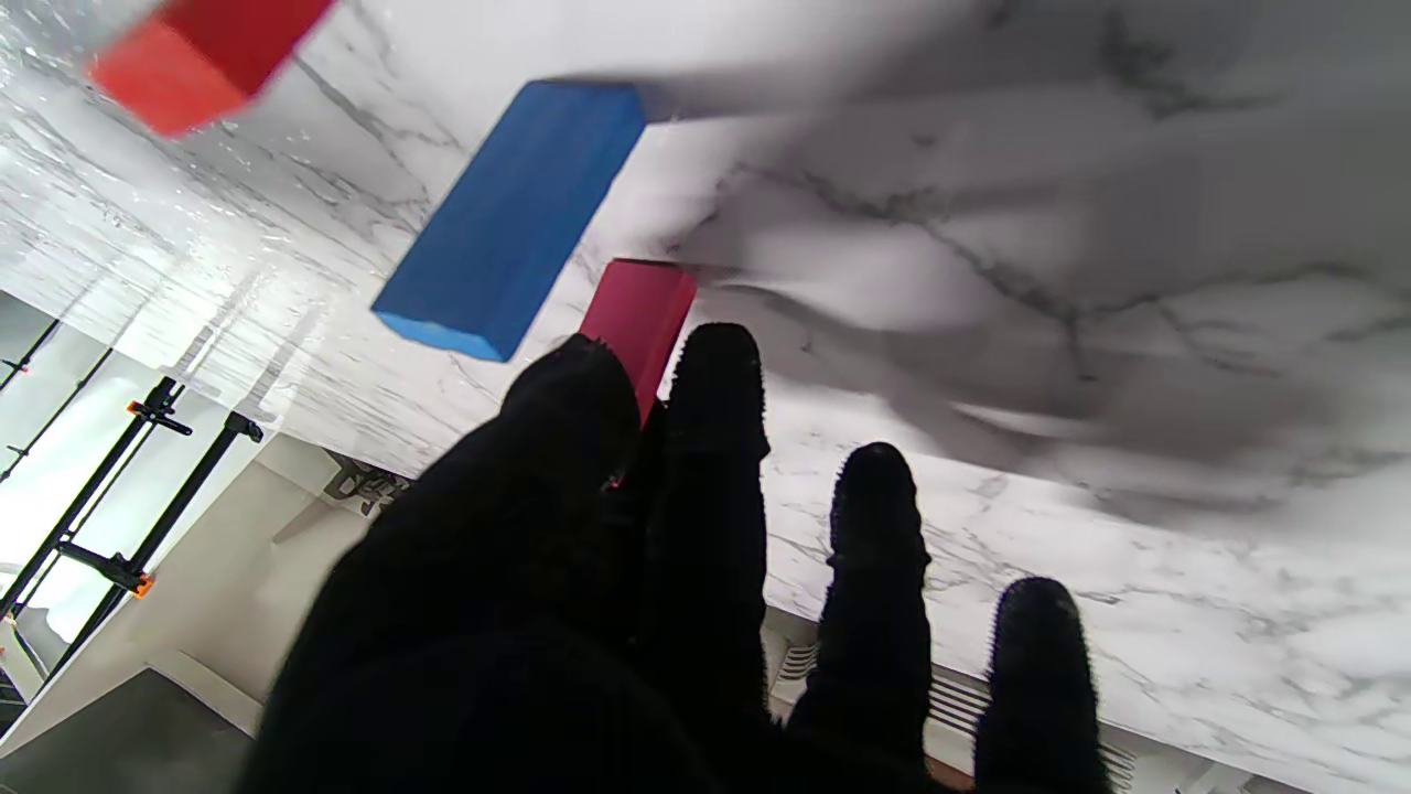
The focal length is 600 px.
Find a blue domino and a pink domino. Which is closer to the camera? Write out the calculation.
Blue domino: at (514, 216), depth ≈ 7.6 cm
Pink domino: at (639, 319), depth ≈ 11.6 cm
Depths: 7.6 < 11.6
Answer: blue domino
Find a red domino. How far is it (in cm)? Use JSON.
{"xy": [203, 54], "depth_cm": 4.2}
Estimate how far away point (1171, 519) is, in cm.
13.3
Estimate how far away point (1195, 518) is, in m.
0.129
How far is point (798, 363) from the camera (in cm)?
13.5
